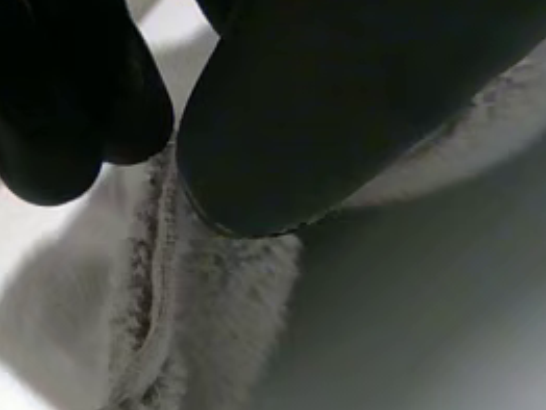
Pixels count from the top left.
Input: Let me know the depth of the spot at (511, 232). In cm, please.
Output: Roughly 26.6cm
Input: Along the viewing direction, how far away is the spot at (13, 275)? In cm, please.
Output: Roughly 50.1cm
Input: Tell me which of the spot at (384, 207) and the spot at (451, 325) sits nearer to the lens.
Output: The spot at (451, 325)
